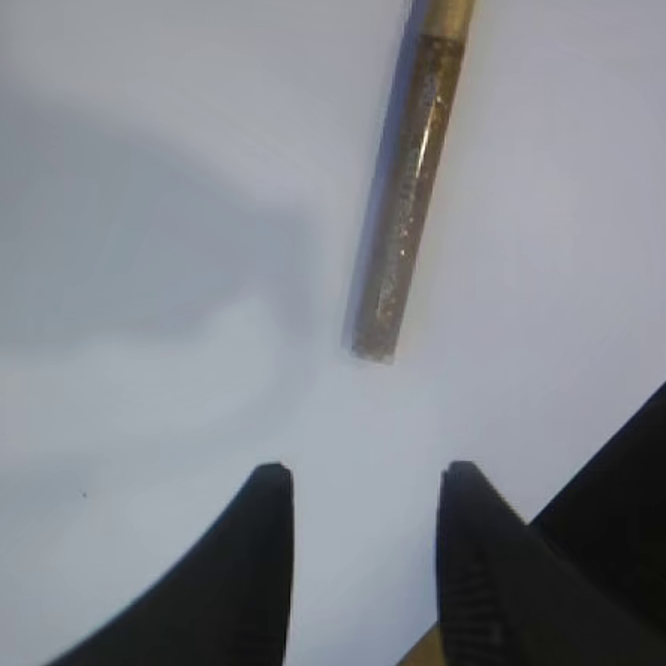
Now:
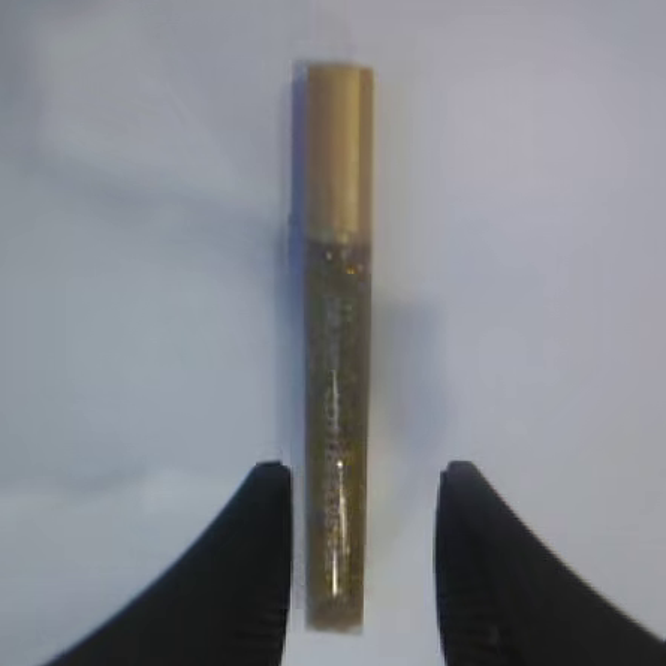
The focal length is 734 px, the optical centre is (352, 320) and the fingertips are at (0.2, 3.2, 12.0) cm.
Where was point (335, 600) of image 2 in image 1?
[379, 324]
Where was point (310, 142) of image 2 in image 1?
out of view
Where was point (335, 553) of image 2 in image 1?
[387, 289]
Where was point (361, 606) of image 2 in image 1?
[396, 342]
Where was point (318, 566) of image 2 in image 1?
[372, 296]
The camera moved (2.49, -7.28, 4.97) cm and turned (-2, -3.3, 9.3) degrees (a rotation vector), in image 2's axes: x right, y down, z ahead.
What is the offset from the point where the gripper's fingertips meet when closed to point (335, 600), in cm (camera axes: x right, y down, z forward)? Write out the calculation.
Same point in image 1: (379, 324)
Lens distortion: small
With the camera's turn undone = (379, 324) rotated by (2, 3.3, -9.3) degrees = (420, 291)
Disparity in y = 291 - 600 = -309 px
Pixels from centre = 291 - 320 = -29 px
Depth = (focal length * move down - pixels from centre * move ahead) / disparity = (734 * (-7.28) - (-29) * 4.97) / (-309) = (-5343.52 - (-144.13)) / (-309) = -5199.39 / (-309) = 16.8 cm
Right of the camera = (x - centre x) * depth / focal length = (335 - 352) * 16.8 / 734 = -0.4 cm
Down from the camera = (y - centre y) * depth / focal length = (600 - 320) * 16.8 / 734 = 6.4 cm
Offset = (right, down, depth) - fingertips = (-0.4, 6.4, 16.8) - (0.2, 3.2, 12.0) = (-0.6, 3.2, 4.8) cm
Between the fingers? no
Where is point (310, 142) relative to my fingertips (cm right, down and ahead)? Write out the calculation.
Same point in image 1: out of view, so can't triangulate
Depth: about 13.9 cm
Right of the camera = (x - centre x) * depth / focal length = (310 - 352) * 13.9 / 734 = -0.8 cm
Down from the camera = (y - centre y) * depth / focal length = (142 - 320) * 13.9 / 734 = -3.4 cm
Offset = (right, down, depth) - fingertips = (-0.8, -3.4, 13.9) - (0.2, 3.2, 12.0) = (-1.0, -6.6, 1.9) cm
Between the fingers? no
